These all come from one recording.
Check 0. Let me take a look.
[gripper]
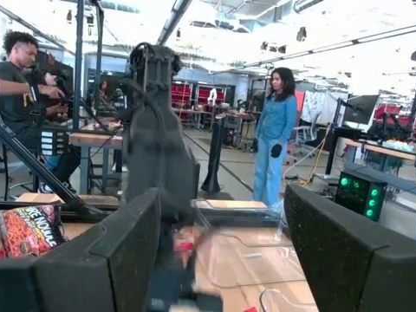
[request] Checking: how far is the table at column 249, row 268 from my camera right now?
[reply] 0.56 m
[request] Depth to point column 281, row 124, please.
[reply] 2.58 m
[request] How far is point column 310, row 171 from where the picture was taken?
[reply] 4.70 m
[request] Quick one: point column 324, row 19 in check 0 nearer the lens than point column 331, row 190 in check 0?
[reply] No
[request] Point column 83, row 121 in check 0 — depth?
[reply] 2.17 m
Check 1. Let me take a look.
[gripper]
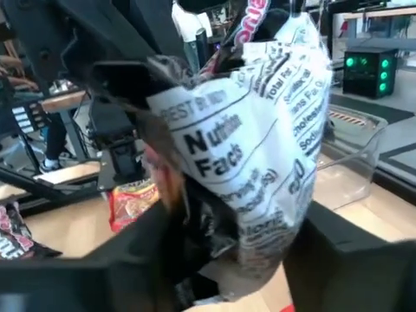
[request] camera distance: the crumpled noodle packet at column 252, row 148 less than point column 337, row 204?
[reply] Yes
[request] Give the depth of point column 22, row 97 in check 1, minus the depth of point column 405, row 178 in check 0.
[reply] -1.72 m
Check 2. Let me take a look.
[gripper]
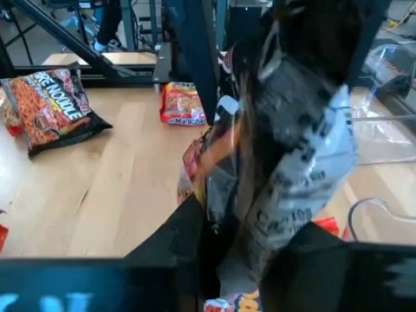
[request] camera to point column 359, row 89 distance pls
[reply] 0.57 m
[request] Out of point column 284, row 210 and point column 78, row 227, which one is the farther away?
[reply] Point column 78, row 227
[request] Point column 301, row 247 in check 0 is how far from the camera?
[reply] 0.09 m
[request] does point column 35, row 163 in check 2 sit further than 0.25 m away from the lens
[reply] Yes
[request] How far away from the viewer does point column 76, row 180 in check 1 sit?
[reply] 0.57 m
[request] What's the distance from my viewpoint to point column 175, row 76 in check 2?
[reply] 0.54 m
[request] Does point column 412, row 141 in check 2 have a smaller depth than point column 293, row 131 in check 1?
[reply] No
